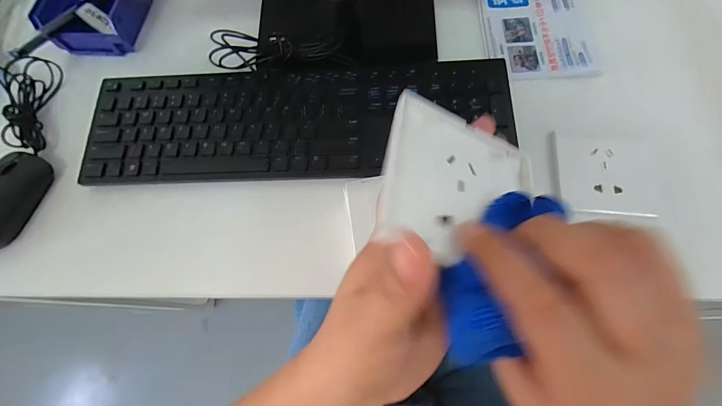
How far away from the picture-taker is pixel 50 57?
39.2 centimetres

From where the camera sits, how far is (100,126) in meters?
0.358

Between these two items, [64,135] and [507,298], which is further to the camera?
[64,135]

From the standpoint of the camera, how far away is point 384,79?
1.157 ft

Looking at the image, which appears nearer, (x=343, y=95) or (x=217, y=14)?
(x=343, y=95)

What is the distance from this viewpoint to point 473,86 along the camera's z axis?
0.343 meters

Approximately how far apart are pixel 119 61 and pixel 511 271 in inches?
19.86

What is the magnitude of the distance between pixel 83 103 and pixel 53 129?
0.046 metres

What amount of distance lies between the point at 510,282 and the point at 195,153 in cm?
32.0

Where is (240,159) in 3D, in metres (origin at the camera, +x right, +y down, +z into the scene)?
(-0.120, -0.043, 0.337)

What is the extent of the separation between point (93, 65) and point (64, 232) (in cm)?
20.7

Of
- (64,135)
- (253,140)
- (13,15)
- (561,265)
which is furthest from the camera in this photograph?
(13,15)

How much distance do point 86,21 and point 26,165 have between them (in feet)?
0.636

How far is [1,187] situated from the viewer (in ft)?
1.071

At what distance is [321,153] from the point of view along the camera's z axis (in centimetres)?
33.5

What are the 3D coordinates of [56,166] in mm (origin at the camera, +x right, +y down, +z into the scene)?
(-322, -38, 358)

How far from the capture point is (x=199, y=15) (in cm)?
45.5

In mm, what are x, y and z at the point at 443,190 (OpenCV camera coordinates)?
(42, -6, 170)

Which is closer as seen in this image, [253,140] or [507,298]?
[507,298]

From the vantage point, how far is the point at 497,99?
0.336m

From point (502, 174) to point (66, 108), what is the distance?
1.573ft

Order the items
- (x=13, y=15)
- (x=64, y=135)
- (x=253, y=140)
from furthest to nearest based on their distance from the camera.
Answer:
1. (x=13, y=15)
2. (x=64, y=135)
3. (x=253, y=140)

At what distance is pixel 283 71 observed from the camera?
36.1 centimetres
